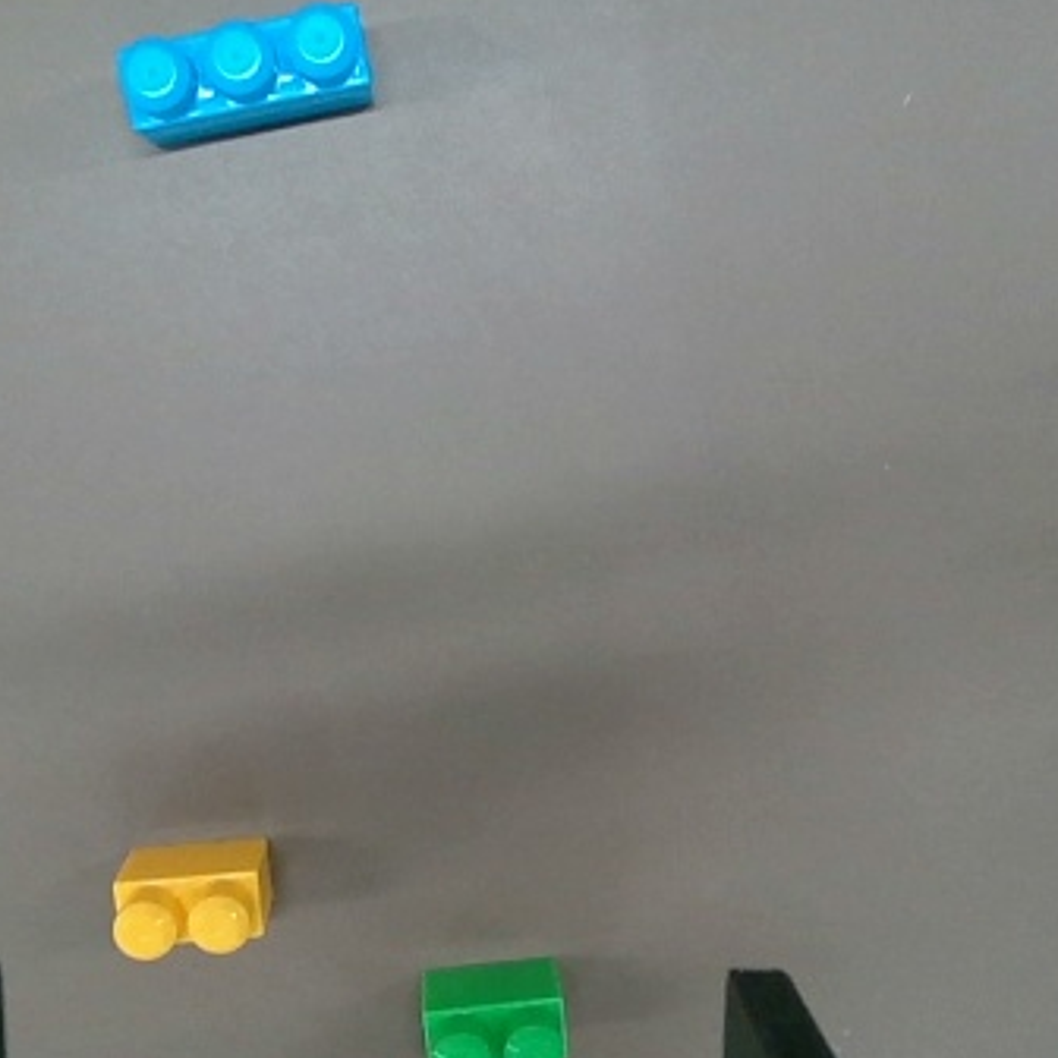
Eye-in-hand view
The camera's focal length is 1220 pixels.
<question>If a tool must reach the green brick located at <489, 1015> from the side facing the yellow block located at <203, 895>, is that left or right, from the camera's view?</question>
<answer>Left.</answer>
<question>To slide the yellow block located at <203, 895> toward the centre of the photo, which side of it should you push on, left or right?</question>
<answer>Left.</answer>
